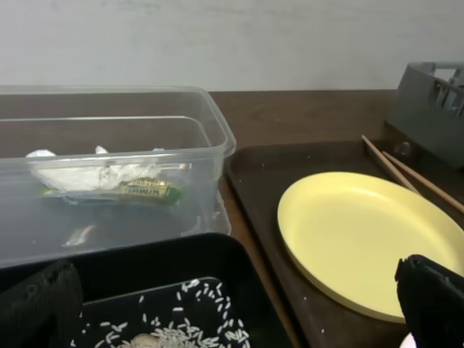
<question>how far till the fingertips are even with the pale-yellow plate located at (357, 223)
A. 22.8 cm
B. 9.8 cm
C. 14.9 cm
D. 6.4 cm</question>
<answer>A. 22.8 cm</answer>
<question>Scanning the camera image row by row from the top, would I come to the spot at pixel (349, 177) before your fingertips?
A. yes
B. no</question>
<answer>A. yes</answer>
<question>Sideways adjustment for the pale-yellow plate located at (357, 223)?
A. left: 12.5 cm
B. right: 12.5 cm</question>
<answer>B. right: 12.5 cm</answer>
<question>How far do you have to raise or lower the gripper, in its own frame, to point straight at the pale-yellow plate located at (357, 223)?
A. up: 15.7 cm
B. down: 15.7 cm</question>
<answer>B. down: 15.7 cm</answer>
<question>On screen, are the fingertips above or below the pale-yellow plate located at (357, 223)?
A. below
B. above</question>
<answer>A. below</answer>
